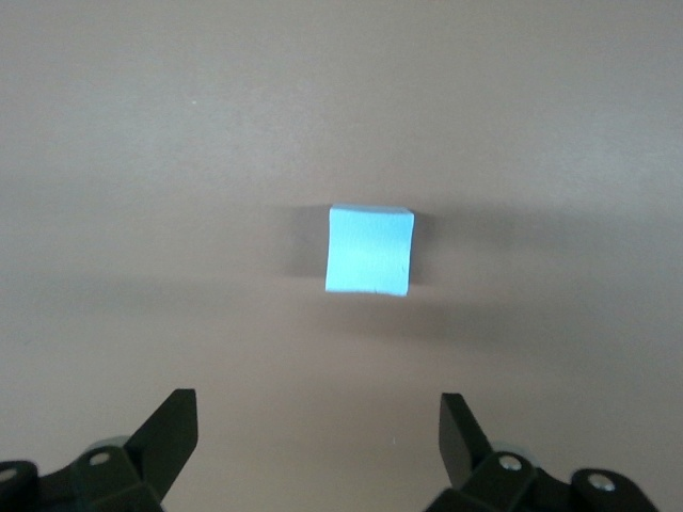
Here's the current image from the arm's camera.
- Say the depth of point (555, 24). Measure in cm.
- Approximately 31.5 centimetres.
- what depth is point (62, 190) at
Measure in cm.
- Close to 35.0 centimetres.
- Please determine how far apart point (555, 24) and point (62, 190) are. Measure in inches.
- About 16.6 inches, straight-line.
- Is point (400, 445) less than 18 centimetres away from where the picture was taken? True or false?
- False
